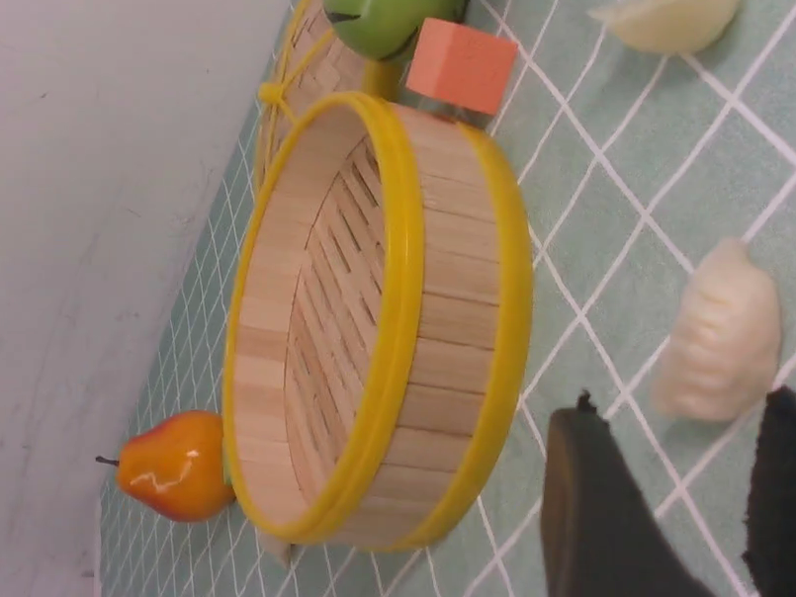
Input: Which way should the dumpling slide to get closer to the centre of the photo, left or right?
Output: left
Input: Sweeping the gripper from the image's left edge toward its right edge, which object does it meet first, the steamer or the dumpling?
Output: the steamer
